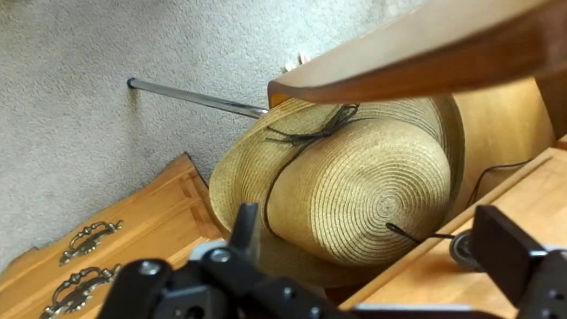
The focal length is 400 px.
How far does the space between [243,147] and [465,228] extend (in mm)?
266

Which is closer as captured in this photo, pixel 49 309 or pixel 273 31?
pixel 49 309

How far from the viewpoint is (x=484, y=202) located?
0.957ft

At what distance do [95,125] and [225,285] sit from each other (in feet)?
2.387

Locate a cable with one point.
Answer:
(435,236)

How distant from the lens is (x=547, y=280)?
95 millimetres

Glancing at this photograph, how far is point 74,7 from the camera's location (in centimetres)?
69.3

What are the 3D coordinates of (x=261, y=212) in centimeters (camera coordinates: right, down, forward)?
(-2.5, 6.2, 45.7)

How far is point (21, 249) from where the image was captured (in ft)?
2.429

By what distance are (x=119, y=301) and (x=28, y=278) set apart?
652 millimetres

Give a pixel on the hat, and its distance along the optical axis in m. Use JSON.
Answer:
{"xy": [373, 189], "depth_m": 0.393}

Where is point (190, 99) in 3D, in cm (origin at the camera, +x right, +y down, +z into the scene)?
(-14.1, -9.1, 60.5)

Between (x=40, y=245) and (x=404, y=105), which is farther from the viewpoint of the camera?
(x=40, y=245)

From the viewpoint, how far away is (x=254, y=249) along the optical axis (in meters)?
0.137

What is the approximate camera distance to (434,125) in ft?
1.716

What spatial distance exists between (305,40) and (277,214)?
1.695 ft

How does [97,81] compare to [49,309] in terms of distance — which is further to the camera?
[97,81]

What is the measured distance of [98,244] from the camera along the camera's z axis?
595 mm

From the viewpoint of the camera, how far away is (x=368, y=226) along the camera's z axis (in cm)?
40.1
